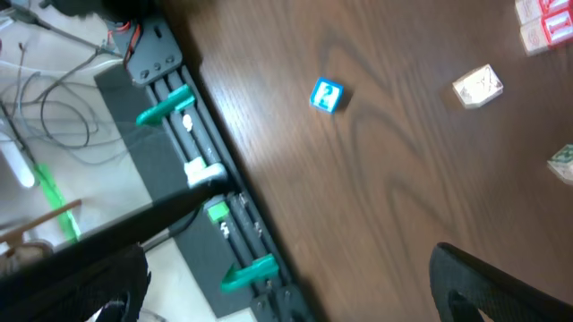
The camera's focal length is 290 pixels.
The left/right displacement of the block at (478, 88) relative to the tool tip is 21 cm right.
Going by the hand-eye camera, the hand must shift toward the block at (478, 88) up.
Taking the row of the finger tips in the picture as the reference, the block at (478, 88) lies above it.
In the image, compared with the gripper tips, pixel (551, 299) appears lower.
